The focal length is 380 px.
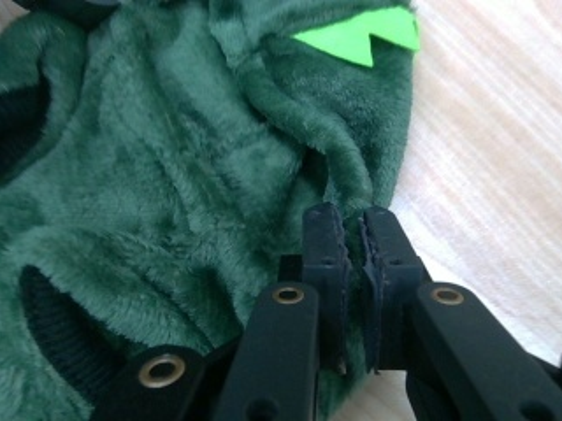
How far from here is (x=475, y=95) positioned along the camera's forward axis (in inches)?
4.93

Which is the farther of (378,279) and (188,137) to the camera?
(188,137)

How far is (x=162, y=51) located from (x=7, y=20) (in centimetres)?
8.6

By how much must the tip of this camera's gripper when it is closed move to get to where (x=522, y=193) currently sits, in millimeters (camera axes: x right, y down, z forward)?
(58, -14, 3)

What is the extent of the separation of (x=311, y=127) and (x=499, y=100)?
0.07 metres

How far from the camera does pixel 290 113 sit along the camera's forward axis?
95 mm

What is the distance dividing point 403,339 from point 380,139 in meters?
0.05

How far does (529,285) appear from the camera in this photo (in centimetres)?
10.7

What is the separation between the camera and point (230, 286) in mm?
83

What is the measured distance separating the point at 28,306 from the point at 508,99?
0.15m

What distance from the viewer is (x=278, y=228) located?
92 mm

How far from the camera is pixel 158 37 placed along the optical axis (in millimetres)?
120

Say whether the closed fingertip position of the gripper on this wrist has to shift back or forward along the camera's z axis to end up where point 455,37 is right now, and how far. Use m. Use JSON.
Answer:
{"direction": "forward", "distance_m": 0.021}

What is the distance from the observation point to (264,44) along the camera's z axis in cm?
10.8

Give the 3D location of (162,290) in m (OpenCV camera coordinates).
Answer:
(-0.025, 0.017, 0.082)

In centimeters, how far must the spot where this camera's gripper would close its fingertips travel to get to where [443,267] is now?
3.2

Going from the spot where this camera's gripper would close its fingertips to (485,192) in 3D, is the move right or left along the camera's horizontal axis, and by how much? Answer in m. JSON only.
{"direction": "right", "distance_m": 0.047}

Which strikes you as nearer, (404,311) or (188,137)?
(404,311)

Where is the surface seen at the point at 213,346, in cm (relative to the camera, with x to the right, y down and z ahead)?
(-1.4, 2.8, 7.9)

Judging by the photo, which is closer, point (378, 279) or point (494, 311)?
point (378, 279)

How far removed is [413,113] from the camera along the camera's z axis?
126 millimetres

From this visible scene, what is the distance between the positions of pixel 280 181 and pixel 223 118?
0.02 metres

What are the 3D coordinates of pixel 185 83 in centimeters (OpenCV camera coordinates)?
(-2.7, -3.6, 10.9)

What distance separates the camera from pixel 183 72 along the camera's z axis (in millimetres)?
111
